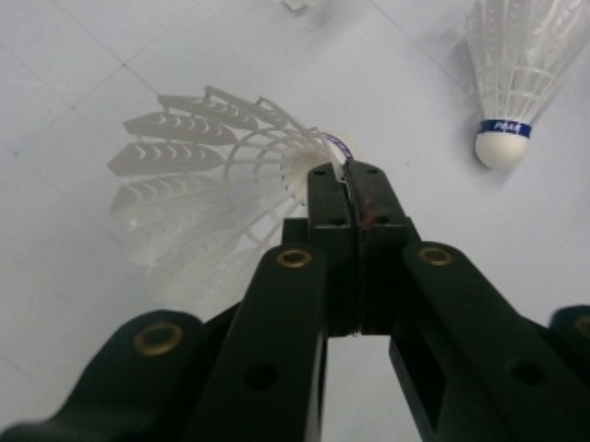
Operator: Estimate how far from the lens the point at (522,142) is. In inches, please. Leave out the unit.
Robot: 7.6
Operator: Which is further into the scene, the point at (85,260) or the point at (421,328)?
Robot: point at (85,260)
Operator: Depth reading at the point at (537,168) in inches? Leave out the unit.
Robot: 8.7
